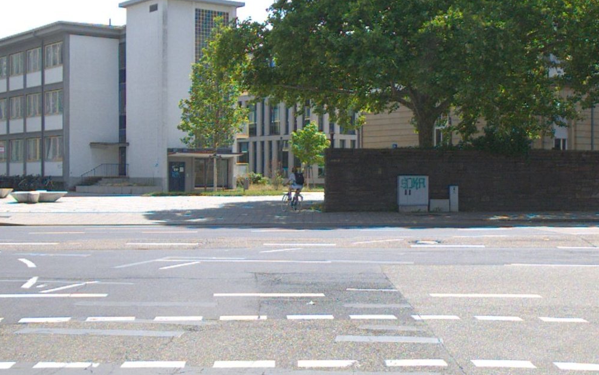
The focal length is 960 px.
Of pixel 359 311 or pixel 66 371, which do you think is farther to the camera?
pixel 359 311

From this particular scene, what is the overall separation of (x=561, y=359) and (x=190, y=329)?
3559 mm

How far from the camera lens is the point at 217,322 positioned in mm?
9934

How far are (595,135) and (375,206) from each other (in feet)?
71.5

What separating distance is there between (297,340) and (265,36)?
3062cm

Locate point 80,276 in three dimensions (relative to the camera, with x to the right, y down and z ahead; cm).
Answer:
(-323, 125, 1431)

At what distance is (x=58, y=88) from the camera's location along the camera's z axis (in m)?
69.6

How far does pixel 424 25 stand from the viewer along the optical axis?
32109 millimetres

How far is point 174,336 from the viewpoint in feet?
29.8

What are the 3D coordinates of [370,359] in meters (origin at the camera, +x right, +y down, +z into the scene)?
(0.59, 1.36, 8.01)

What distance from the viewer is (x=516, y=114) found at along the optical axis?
135 ft

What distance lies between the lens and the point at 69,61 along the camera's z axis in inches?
2701

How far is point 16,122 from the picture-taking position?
76.0m

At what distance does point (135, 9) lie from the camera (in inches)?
2699

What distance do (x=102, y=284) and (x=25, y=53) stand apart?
6480 centimetres

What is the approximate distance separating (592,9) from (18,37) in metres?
51.9

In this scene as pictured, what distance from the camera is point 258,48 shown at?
3947cm

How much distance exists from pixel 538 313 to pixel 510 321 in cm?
82

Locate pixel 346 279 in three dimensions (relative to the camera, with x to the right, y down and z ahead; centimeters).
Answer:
(68, 128, 1415)

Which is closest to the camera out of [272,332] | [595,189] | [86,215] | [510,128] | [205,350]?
[205,350]

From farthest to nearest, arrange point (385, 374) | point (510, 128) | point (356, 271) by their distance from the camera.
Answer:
point (510, 128), point (356, 271), point (385, 374)

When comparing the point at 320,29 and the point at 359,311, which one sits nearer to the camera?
the point at 359,311

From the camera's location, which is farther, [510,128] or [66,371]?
[510,128]
